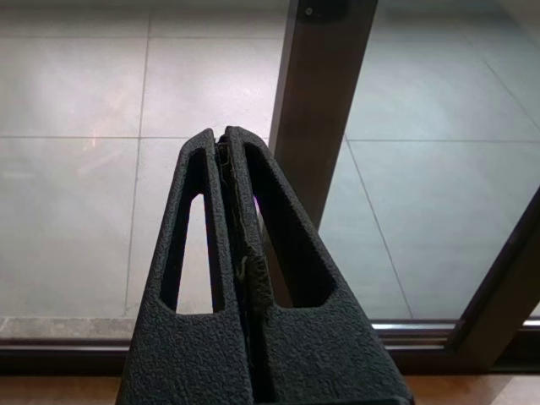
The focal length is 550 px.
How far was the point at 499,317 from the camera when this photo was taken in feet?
2.924

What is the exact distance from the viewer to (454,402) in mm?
976

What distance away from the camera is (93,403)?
91.2cm

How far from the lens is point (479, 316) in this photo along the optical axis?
880 mm

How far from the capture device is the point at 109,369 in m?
0.948

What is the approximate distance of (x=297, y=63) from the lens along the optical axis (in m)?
0.557

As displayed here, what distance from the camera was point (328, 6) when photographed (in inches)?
20.13

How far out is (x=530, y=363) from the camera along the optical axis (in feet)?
3.448

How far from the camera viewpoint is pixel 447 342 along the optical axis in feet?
3.117
